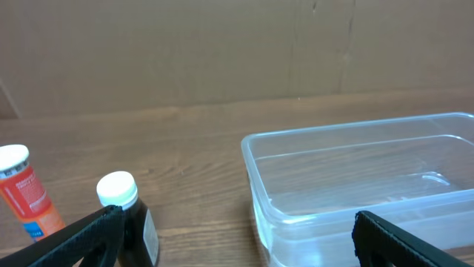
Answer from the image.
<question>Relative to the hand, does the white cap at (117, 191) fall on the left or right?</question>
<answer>Left.</answer>
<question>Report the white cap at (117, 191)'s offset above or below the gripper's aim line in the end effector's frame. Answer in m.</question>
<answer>0.06 meters down.</answer>
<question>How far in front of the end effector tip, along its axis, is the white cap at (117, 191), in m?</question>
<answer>0.08 meters.</answer>
